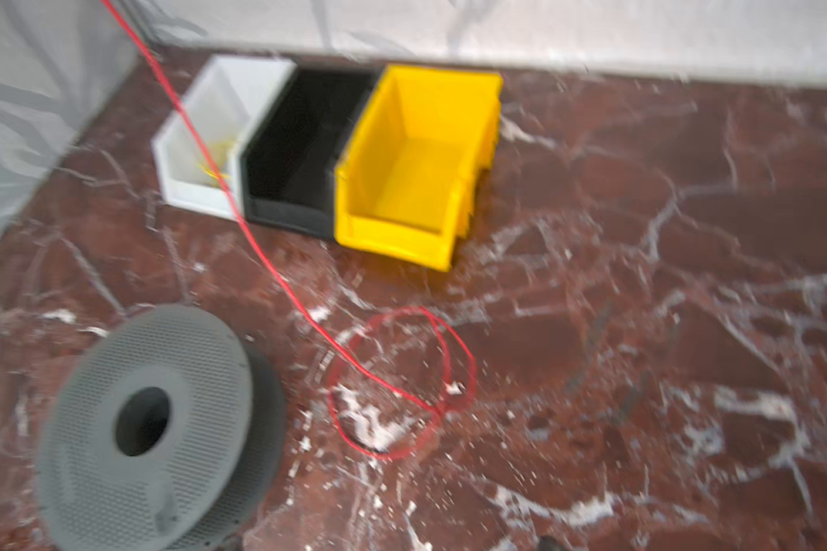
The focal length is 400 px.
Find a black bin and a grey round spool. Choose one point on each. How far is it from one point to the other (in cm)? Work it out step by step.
Black bin: pixel (298, 141), depth ≈ 48.9 cm
Grey round spool: pixel (259, 462), depth ≈ 35.9 cm
Gap across the image ≈ 32.8 cm
Depth gap = 48.9 − 35.9 = 13.0 cm
Distance = √(gap across the image² + depth gap²) = √(32.8² + 13.0²) = 35.3 cm
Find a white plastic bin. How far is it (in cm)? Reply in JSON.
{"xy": [235, 87], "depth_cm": 52.5}
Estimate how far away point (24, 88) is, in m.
0.626
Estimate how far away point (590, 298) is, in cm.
35.9
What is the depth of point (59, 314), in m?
0.496
